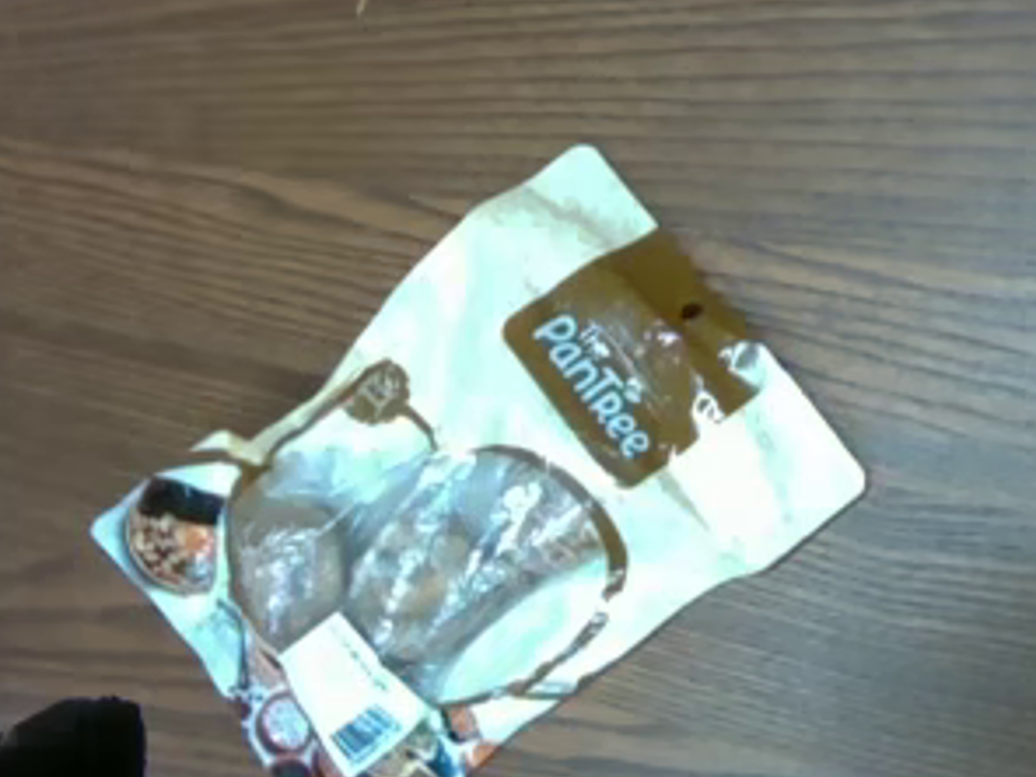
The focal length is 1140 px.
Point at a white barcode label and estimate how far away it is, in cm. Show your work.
Position in the image: (365, 708)
Opposite edges: (297, 640), (392, 748)
Size in the image = √((392 - 297)² + (748 - 640)²) = 144 px
Actual size ≈ 4.9 cm
Distance from the camera = focal length · actual size / size in the image = 1140 · 4.9 / 144 = 38.8 cm
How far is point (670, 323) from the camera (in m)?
0.379
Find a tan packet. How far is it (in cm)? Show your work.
Position in the image: (561, 456)
Opposite edges: (217, 682), (729, 309)
Size in the image = √((729 - 217)² + (682 - 309)²) = 633 px
Actual size ≈ 22.2 cm
Distance from the camera = focal length · actual size / size in the image = 1140 · 22.2 / 633 = 40.0 cm
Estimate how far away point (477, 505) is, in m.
0.372
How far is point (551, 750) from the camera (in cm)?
38.5
